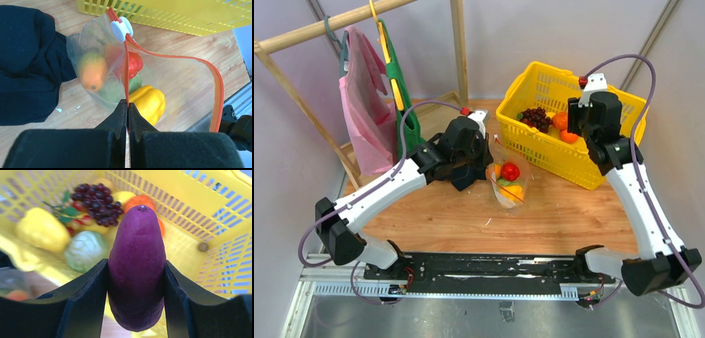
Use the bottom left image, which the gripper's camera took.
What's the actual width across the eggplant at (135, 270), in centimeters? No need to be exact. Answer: About 4 centimeters across.
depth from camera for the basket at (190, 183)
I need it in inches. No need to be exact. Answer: 15 inches or so.
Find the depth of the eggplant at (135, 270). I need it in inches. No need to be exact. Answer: Looks like 4 inches.
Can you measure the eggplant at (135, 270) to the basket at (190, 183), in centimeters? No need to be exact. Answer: ~32 centimeters
